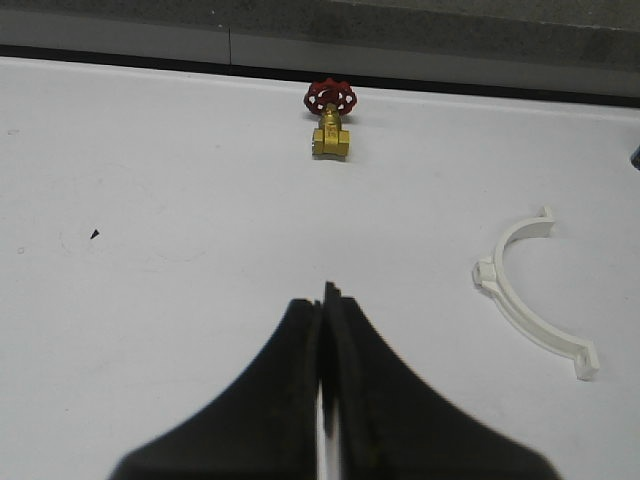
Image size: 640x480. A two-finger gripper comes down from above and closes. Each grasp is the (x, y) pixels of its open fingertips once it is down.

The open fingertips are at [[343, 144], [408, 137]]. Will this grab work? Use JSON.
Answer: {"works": false, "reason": "finger_hits_object"}

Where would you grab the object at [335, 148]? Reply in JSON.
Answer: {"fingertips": [[294, 99], [365, 112]]}

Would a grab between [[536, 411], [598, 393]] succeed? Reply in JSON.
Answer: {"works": false, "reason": "slips"}

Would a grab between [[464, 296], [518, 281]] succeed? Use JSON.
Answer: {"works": true}

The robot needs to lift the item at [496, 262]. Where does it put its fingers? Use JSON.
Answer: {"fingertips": [[460, 272], [511, 280]]}

